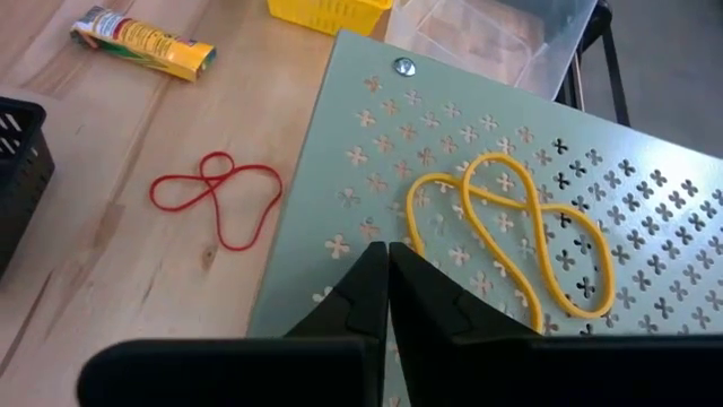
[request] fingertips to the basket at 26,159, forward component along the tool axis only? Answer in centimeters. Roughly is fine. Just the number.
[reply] 10
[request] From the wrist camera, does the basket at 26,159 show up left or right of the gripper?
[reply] left
